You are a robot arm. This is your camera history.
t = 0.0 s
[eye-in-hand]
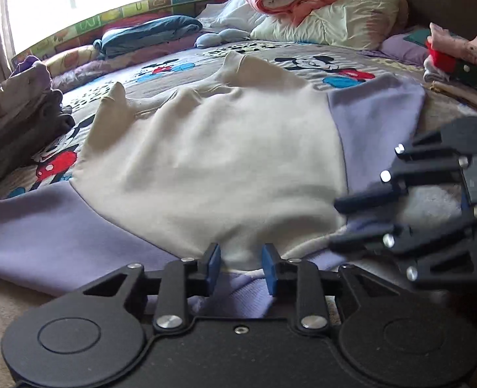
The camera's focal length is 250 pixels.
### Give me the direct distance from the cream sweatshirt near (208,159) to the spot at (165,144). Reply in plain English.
Looks like 0.061 m.

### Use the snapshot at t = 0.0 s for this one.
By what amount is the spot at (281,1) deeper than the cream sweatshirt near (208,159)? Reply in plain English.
Depth difference is 0.523 m.

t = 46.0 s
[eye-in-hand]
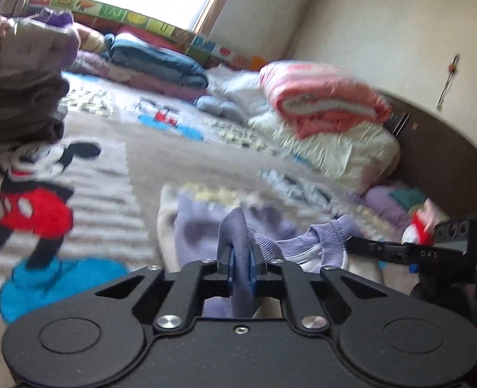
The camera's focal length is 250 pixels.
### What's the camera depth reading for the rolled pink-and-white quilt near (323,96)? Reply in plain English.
It's about 0.936 m away.

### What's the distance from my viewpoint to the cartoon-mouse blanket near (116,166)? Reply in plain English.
Depth: 0.317 m.

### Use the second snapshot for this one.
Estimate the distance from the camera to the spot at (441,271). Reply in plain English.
The camera is 0.180 m from the spot at (441,271).

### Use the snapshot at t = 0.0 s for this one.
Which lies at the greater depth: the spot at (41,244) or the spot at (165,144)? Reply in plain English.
The spot at (165,144) lies farther out.

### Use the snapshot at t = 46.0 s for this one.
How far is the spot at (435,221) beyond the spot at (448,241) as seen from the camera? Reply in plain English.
The spot at (435,221) is farther by 0.225 m.

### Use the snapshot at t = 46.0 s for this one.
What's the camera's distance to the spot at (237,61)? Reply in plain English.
Somewhere near 1.641 m.

